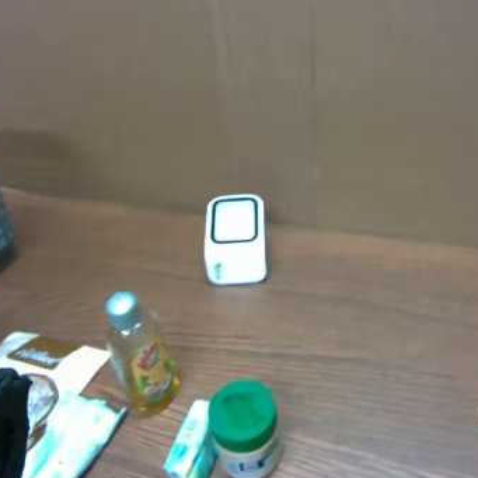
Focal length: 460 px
Prompt: For my lab report, what is the width of the bottle at pixel <139, 351>? Roughly is fine.
Response: 6 centimetres.

Prompt: How far away from the viewer does the green-lidded white plastic jar sit? Roughly is fine.
Response: 44 centimetres.

Prompt: In this picture, how far from the camera is the bottle at pixel <139, 351>? Roughly is fine.
Response: 47 centimetres.

